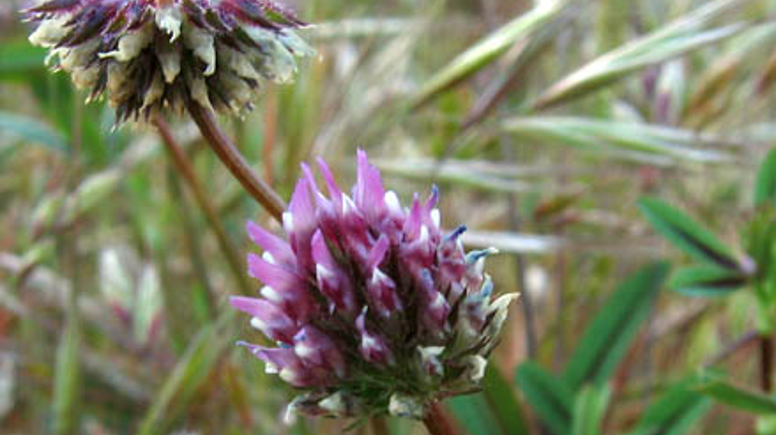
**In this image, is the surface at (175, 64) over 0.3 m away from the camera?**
Nope.

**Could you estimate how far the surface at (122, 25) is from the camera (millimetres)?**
162

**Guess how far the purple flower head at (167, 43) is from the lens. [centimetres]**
16.4

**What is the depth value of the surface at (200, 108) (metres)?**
0.165

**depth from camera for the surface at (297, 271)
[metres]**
0.157

